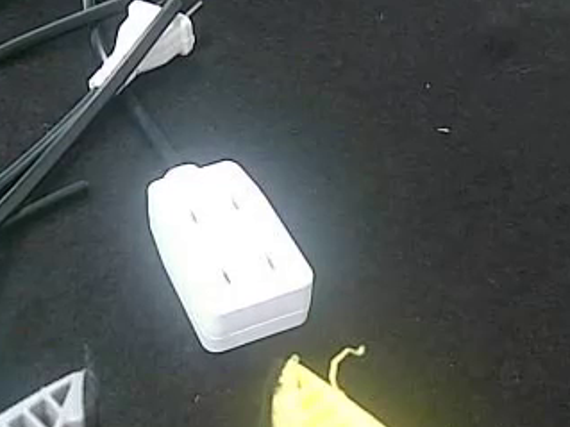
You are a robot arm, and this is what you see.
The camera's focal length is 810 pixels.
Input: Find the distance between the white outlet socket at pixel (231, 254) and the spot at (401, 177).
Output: 7.6 centimeters
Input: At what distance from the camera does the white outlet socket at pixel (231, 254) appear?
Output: 20.5 centimeters
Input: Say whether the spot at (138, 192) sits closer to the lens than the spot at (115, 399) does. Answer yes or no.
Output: no
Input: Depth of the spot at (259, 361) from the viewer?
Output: 21.2 centimeters
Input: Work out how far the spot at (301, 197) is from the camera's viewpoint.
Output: 25.0 centimeters
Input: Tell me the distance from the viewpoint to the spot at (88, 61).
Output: 27.4 centimeters
